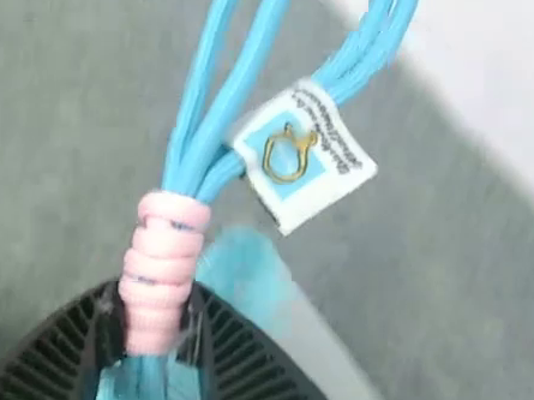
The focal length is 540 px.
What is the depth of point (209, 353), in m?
0.10
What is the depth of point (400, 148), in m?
0.40
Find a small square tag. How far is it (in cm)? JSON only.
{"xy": [301, 156], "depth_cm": 12.4}
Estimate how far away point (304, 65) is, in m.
0.41
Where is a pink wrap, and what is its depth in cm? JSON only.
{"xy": [159, 264], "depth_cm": 12.2}
